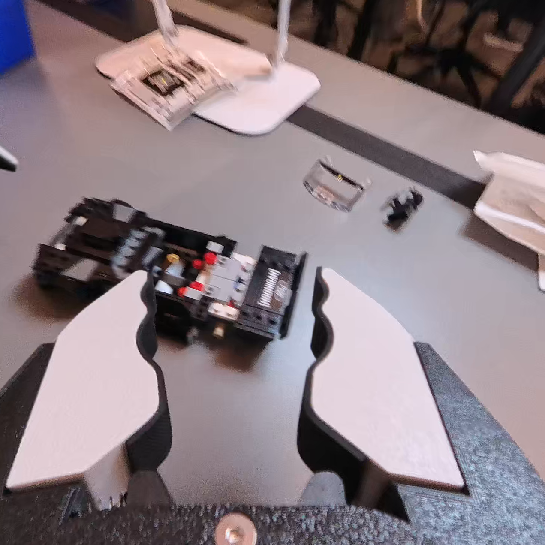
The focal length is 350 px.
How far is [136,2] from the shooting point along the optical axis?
20.99 inches

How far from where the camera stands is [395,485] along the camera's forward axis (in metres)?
0.06

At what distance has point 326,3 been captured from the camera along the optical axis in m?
1.77

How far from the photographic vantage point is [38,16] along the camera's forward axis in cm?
45.7

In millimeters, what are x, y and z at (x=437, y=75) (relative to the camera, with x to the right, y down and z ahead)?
(932, -1124, 2204)

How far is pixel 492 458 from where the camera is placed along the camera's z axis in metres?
0.07

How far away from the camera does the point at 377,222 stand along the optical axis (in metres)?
0.30

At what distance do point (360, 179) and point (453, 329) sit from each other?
158 mm

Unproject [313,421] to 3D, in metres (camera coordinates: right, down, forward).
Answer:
(0.008, 0.031, 0.070)

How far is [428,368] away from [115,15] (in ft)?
2.02

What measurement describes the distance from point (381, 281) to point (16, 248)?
259 mm

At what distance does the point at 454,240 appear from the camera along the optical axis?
0.30m

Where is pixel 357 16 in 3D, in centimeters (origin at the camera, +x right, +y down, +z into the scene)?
(61.3, -191.2, 282.8)

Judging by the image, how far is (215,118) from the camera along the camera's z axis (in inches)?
14.02

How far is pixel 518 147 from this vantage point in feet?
1.37
